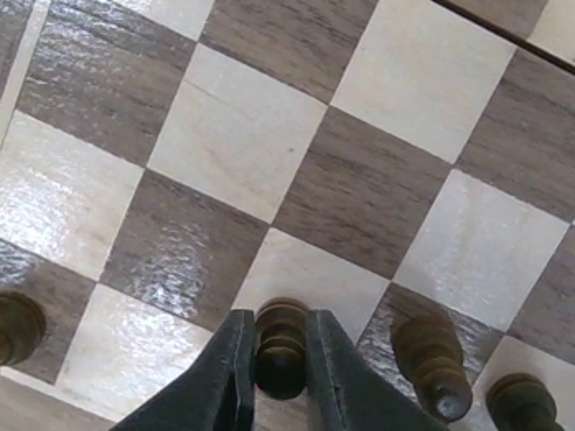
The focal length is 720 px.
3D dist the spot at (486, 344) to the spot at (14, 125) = 0.119 m
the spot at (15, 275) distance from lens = 0.165 m
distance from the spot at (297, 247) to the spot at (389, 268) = 0.022 m
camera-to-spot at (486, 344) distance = 0.169 m
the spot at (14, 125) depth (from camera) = 0.157 m
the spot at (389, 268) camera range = 0.164 m
